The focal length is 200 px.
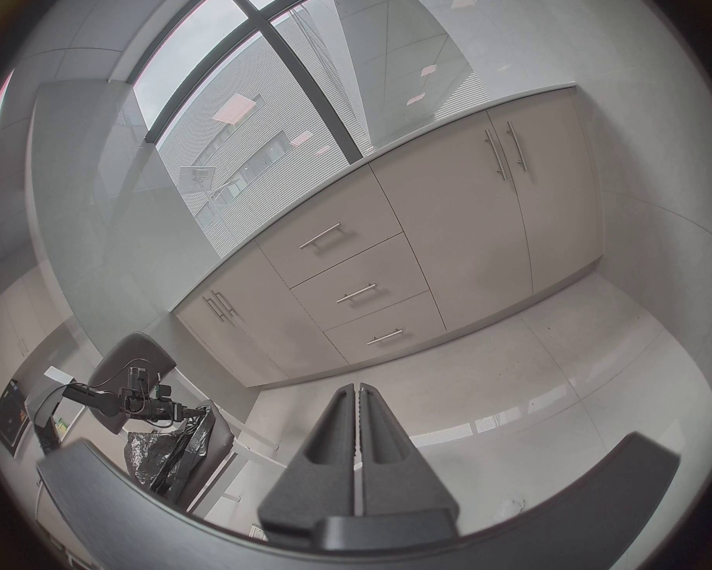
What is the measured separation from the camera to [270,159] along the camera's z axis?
967 mm

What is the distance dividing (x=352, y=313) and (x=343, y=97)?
1.010 metres

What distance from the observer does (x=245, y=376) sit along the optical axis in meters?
1.063

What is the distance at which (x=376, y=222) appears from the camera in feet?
1.872

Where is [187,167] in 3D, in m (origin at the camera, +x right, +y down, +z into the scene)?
(-1.155, -0.804, 0.981)

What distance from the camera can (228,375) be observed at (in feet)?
3.463

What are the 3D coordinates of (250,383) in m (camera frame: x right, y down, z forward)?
(-0.662, 0.623, 1.097)

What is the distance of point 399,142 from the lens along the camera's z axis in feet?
1.489

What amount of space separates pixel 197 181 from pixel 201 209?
0.673ft

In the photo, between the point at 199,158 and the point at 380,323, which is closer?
the point at 380,323

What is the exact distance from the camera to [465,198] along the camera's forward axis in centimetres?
50.5

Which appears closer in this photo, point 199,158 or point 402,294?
point 402,294

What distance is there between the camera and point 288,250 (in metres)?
0.643

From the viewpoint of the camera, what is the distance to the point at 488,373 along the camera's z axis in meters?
0.612

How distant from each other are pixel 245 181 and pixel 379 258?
3.332ft

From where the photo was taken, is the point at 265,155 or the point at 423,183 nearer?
the point at 423,183

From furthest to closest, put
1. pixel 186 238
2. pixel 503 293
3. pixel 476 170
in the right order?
pixel 186 238
pixel 503 293
pixel 476 170

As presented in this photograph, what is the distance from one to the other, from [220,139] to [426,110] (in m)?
1.173

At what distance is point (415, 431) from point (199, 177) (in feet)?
5.945

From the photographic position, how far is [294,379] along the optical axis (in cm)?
110.1

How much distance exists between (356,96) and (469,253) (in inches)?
35.12

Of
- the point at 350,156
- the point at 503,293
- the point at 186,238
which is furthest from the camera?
the point at 186,238

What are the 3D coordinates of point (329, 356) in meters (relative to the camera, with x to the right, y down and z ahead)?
(-0.117, 0.325, 0.876)
